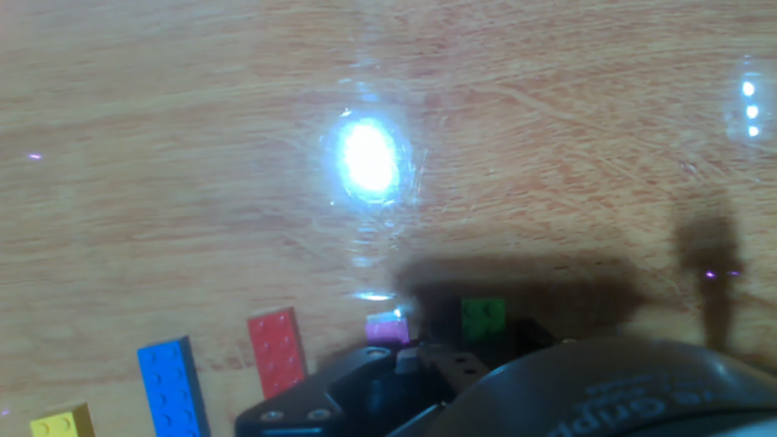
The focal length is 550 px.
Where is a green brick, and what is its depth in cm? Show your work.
Location: (481, 310)
Edge pixels: (483, 299), (483, 341)
Span in pixels = 341 - 299 = 42 px
True span ≈ 1.6 cm
Distance from the camera = focal length × true span / span in pixels = 550 × 1.6 / 42 = 21.0 cm
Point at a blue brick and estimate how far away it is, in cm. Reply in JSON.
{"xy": [174, 393], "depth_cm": 20.6}
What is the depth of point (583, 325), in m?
0.219
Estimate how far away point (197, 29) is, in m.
0.216
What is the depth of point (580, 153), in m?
0.218
